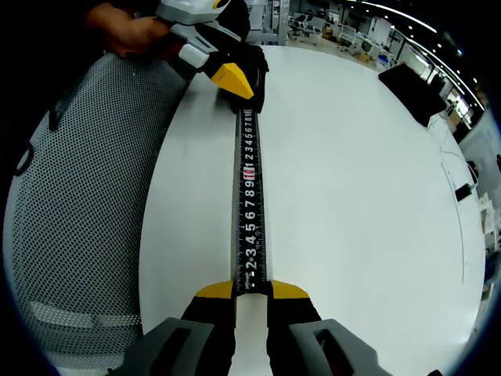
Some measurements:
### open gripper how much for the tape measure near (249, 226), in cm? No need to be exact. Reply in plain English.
The tape measure near (249, 226) measures 2 cm across.

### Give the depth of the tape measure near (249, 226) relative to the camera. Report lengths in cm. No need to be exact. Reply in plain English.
The camera is separated from the tape measure near (249, 226) by 12 cm.

